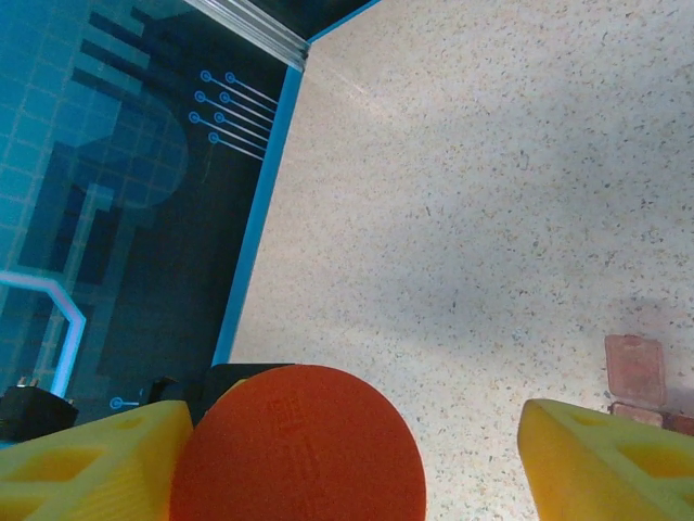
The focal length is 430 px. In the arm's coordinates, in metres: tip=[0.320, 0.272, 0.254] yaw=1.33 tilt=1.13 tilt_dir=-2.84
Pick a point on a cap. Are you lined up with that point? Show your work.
Cap: at (295, 452)
Going straight down, the gripper lands at: (669, 442)
Gap right in the image ≈ -0.012 m
Gap up in the image ≈ -0.006 m
Image right, in the arm's axes = (cos(yaw), sin(yaw)) = (cos(1.33), sin(1.33)) = (0.238, 0.971)
Image up, in the arm's axes = (-sin(yaw), cos(yaw)) = (-0.971, 0.238)
Move = gap right × image right + gap up × image up = -0.012 × (0.238, 0.971) + (-0.006) × (-0.971, 0.238) = (0.003, -0.013) m
Goal = tip + move = (0.320, 0.272) + (0.003, -0.013) = (0.323, 0.259) m
Length of the move = √(0.003² + (-0.013)²) = 0.013 m
Lined up (within 0.02 m)? 0.013 < 0.02, so yes
